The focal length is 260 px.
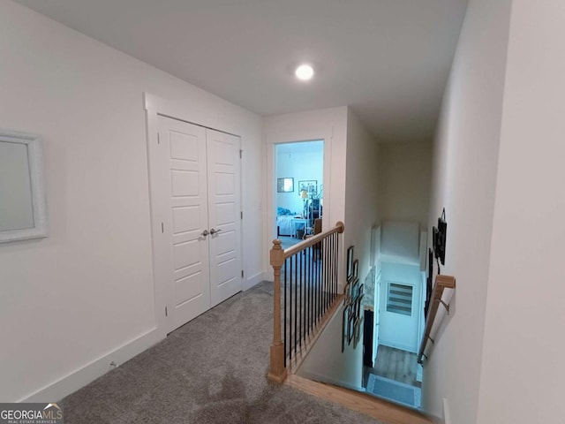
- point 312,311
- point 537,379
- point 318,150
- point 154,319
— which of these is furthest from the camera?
point 318,150

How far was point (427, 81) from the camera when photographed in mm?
2512

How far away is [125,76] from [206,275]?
2.03m

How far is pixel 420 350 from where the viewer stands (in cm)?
242

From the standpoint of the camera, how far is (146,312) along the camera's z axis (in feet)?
7.39

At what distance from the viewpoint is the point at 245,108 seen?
3.38 m

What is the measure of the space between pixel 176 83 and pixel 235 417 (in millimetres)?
2745

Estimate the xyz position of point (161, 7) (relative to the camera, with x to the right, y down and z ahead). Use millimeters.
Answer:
(-732, -1232, 1538)

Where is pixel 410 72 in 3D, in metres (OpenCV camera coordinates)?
(1.17, -1.27, 2.33)

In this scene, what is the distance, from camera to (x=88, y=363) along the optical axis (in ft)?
6.02

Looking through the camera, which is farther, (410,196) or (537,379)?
(410,196)

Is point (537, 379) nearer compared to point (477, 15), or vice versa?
point (537, 379)

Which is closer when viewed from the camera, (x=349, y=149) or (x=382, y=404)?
(x=382, y=404)

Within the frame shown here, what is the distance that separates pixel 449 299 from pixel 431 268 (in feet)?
5.59

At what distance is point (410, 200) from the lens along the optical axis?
232 inches

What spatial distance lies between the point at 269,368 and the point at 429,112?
3.68 metres

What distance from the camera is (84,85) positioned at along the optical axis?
1.79 metres

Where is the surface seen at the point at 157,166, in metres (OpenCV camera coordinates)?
(-1.13, -0.41, 2.31)

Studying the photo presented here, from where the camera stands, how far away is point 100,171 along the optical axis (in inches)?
74.9

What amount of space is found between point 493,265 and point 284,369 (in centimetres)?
163

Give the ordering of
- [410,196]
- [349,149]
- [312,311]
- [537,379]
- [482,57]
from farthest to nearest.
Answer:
1. [410,196]
2. [349,149]
3. [312,311]
4. [482,57]
5. [537,379]

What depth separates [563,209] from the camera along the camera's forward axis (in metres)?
0.63

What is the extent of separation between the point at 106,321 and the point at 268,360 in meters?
1.30
